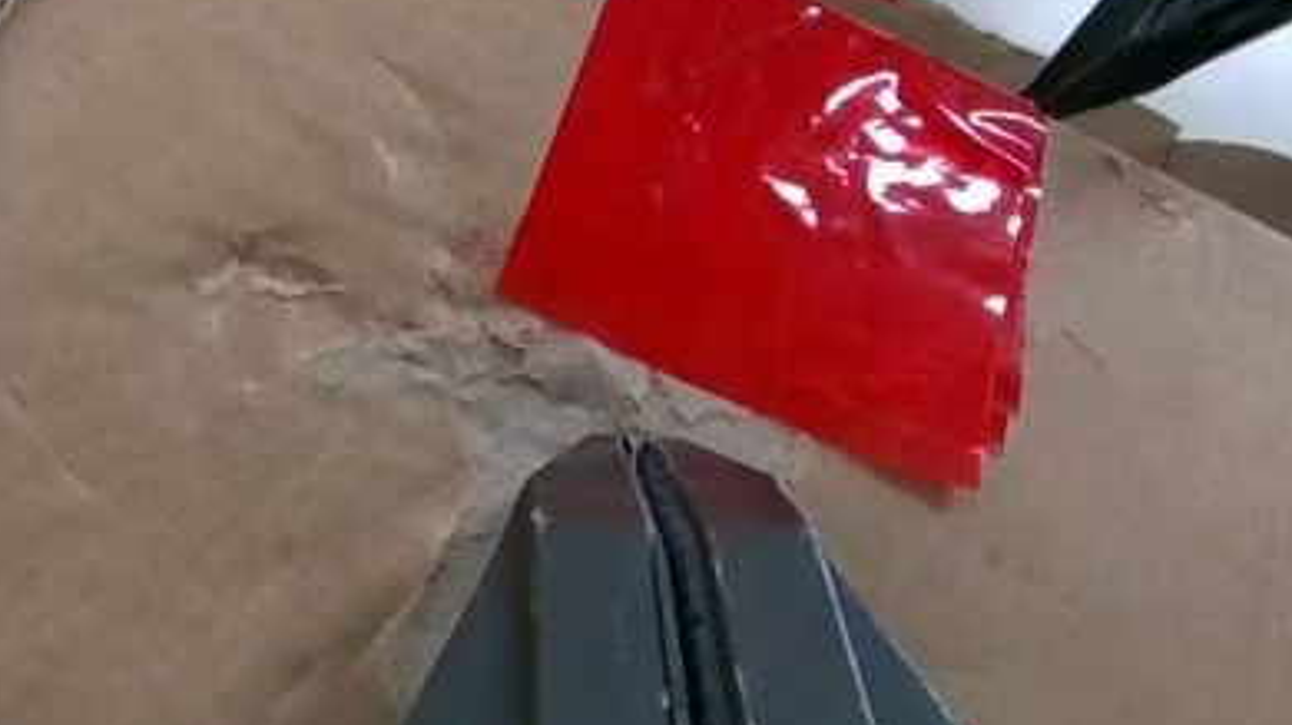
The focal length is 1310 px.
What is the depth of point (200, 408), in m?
0.100
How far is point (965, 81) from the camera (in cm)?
13.3
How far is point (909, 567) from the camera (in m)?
0.113
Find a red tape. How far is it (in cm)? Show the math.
Position in the image: (783, 193)
Endpoints: (566, 104), (1026, 318)
Size in pixels = √((1026 − 566)² + (318 − 104)²) = 507 px
Real size ≈ 4.8 cm
Depth = focal length × real size / size in pixels = 1310 × 4.8 / 507 = 12.4 cm
